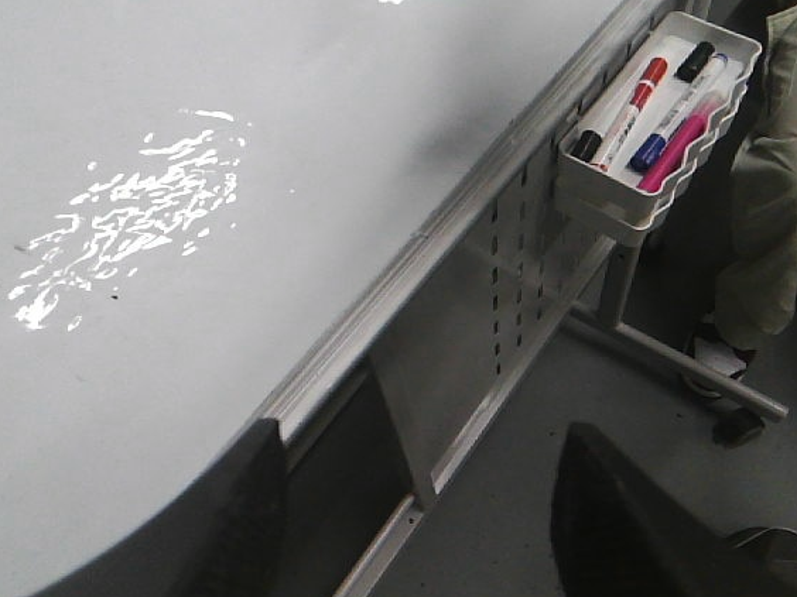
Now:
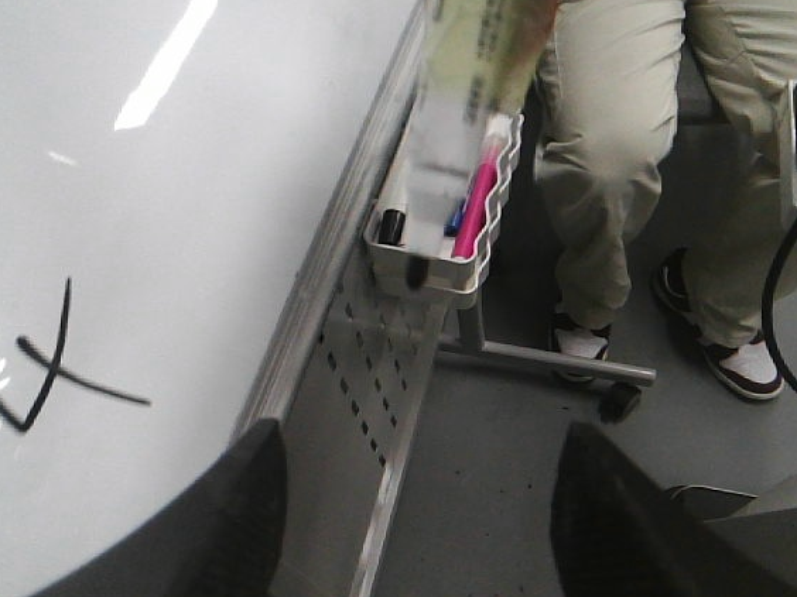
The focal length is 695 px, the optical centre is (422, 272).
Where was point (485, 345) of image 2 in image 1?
[619, 325]
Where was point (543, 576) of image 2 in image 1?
hidden
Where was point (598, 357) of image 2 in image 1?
[732, 377]
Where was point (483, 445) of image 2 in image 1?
[585, 419]
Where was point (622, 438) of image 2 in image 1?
[726, 464]
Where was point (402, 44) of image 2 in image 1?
out of view
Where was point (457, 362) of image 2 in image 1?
[584, 334]
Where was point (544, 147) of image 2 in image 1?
[753, 141]
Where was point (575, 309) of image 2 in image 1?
[725, 322]
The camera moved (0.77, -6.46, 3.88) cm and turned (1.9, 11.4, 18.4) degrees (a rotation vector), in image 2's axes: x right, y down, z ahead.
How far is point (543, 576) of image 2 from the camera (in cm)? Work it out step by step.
In image 1: hidden, so can't triangulate
Depth by eye ~ 104.3 cm
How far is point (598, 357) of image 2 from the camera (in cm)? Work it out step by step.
In image 1: (732, 377)
Lens distortion: small
Without the rotation = (732, 377) rotated by (-1.9, -11.4, -18.4) degrees = (600, 317)
Parallax in y = 317 - 357 = -40 px
Pixels from centre = 317 - 272 = 45 px
Depth = (focal length * move down - pixels from centre * move ahead) / parallax = (695 * (-6.46) - 45 * 3.88) / (-40) = (-4489.7 - 174.6) / (-40) = -4664.3 / (-40) = 116.6 cm
